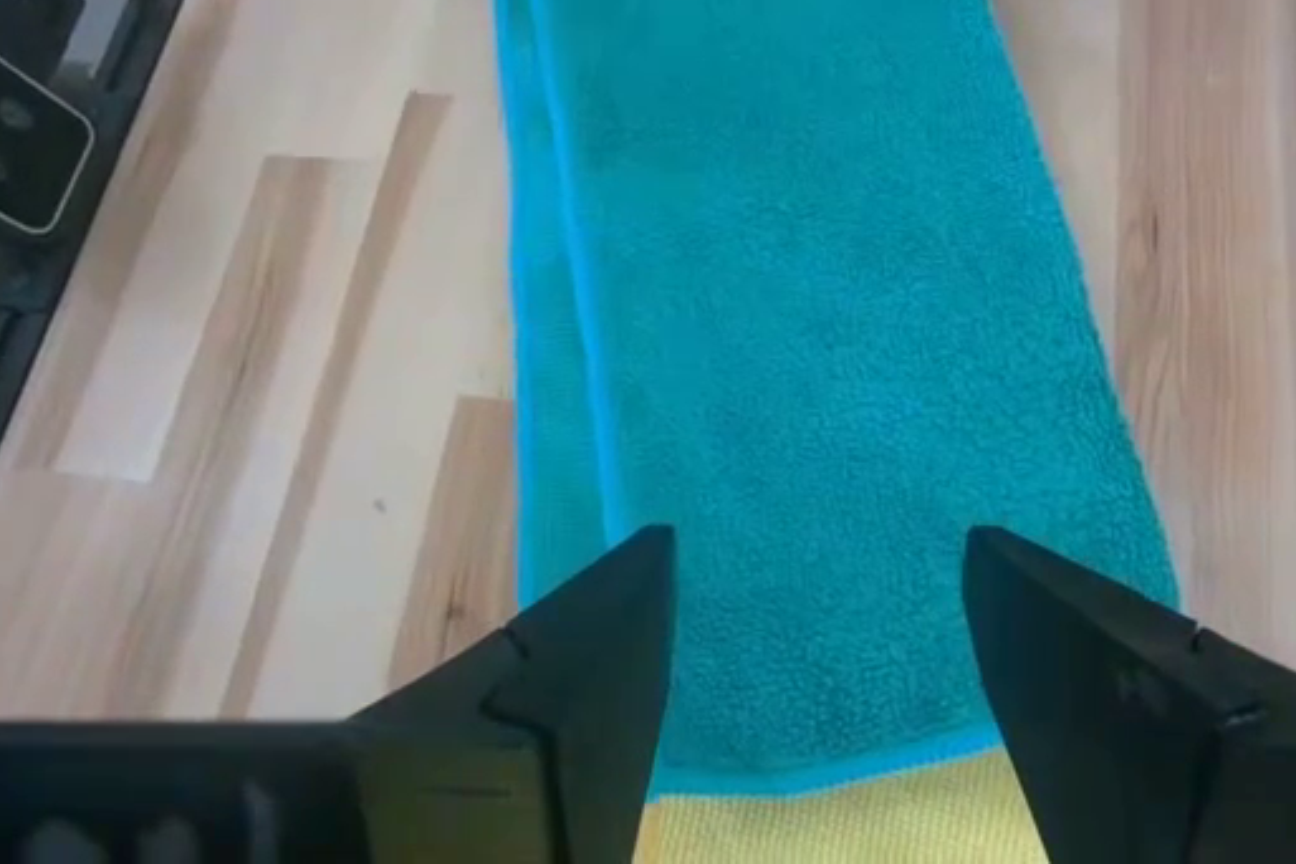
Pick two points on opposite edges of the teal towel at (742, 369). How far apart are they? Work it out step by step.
Physical size: about 15.6 cm
Opposite edges: (518, 378), (1101, 356)
Size in the image = sqrt((1101 - 518)^2 + (378 - 356)^2) = 583 px
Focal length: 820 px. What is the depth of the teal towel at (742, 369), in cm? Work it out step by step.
Distance from the camera = focal length * physical size / size in the image = 820 * 15.6 / 583 = 21.9 cm
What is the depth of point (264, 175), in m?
0.26
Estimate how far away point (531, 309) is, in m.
0.23
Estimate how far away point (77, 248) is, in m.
0.26
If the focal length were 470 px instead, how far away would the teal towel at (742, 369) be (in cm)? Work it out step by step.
Distance from the camera = focal length * physical size / size in the image = 470 * 15.6 / 583 = 12.6 cm
